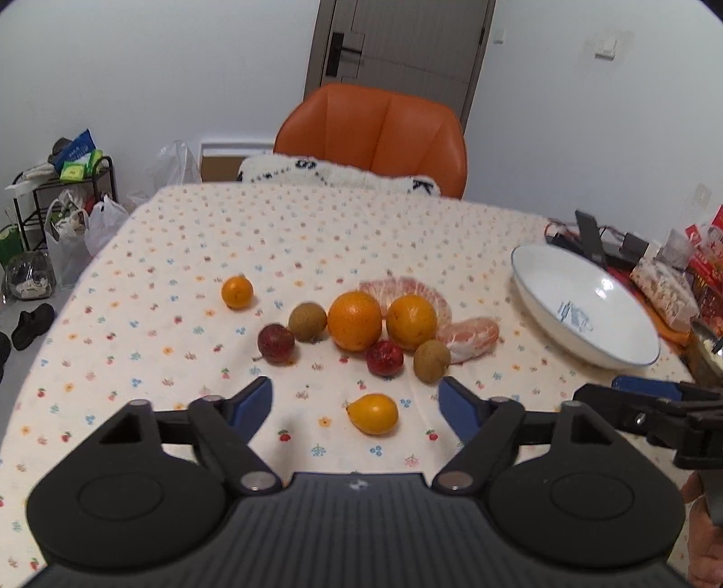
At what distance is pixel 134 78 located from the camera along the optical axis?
3.578ft

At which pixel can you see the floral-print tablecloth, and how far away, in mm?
(158, 281), 264 mm

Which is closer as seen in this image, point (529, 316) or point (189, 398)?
point (189, 398)

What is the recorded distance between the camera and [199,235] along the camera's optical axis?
33.4cm

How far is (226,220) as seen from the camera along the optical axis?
36.8cm

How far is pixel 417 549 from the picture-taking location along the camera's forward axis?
0.137ft

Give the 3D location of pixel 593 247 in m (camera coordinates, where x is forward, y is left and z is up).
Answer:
(0.448, -0.387, 0.091)

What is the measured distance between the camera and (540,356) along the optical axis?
10.70 inches

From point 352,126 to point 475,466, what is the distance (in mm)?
872

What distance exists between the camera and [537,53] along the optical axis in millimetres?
1019

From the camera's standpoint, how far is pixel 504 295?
1.118 feet

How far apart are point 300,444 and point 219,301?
0.139 m

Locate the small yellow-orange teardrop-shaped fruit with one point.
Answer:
(373, 413)

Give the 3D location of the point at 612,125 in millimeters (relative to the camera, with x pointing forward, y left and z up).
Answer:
(780, -869, 603)

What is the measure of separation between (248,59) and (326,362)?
162.7 centimetres

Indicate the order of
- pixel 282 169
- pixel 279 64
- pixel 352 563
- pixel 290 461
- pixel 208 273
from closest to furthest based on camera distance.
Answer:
pixel 352 563, pixel 290 461, pixel 208 273, pixel 282 169, pixel 279 64

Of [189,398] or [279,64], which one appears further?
[279,64]

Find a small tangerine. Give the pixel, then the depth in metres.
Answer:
[236,292], 0.245 metres

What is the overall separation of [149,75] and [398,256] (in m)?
1.666

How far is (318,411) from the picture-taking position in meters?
0.198
